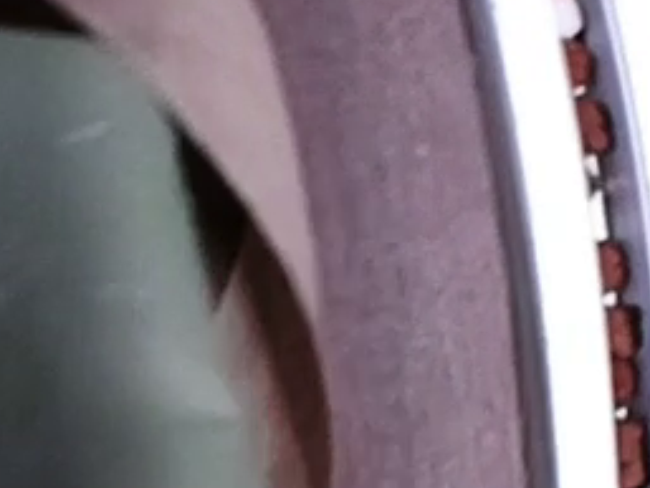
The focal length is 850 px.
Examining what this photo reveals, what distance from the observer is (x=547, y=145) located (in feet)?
0.373

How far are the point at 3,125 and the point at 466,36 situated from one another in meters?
0.062

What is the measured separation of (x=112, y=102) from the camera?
90 millimetres

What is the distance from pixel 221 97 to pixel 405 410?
0.046 meters

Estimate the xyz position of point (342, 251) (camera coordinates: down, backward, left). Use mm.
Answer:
(1, -109, -2)

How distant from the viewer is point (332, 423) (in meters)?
0.104

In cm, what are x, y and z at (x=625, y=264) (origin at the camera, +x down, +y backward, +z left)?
(0.2, -11.6, -4.3)

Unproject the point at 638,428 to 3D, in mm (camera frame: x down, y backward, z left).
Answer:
(25, -116, -46)

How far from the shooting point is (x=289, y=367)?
10.2 centimetres

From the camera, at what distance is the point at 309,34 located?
111mm

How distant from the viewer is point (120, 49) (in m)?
0.093

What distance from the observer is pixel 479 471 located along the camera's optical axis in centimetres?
11.0

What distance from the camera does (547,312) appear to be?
0.112 m

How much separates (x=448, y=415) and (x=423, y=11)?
0.054m

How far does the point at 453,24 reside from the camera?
113 mm
